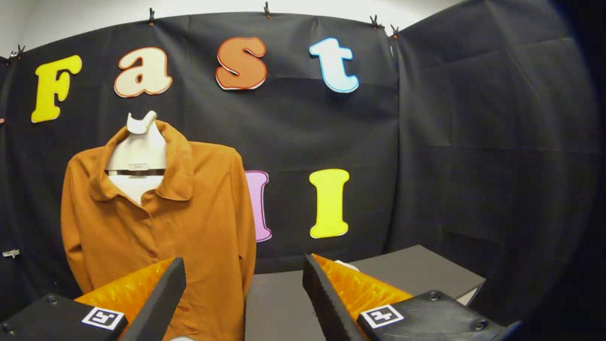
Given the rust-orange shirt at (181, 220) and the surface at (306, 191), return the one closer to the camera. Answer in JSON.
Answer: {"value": "rust-orange shirt at (181, 220)"}
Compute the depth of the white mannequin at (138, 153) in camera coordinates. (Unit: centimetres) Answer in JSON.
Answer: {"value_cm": 39.6}
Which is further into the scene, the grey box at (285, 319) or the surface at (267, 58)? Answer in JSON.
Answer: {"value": "surface at (267, 58)"}
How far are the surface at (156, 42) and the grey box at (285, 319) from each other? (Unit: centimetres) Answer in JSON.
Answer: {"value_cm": 106.9}
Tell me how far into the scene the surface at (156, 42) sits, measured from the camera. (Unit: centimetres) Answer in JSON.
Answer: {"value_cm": 69.0}
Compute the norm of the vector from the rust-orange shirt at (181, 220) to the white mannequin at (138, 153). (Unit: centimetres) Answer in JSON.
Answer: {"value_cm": 17.4}
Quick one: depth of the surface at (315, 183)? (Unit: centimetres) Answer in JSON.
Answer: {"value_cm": 92.5}
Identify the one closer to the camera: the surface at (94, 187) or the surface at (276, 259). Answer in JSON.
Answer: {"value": "surface at (94, 187)"}
